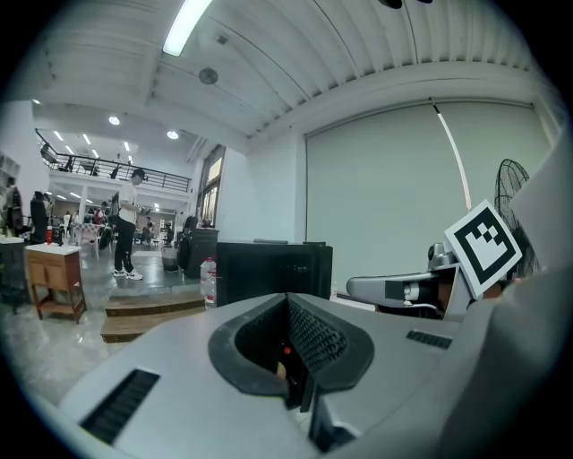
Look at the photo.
As seen in the photo, which lies farther from the camera: pixel (243, 216) or pixel (192, 212)?
Pixel (192, 212)
Seen from the camera, which is farther off, pixel (270, 217) or pixel (174, 168)?
Pixel (174, 168)
From the camera, how far is pixel (258, 182)? No need to be exact. Spell it out.
Two hundred twenty-four centimetres
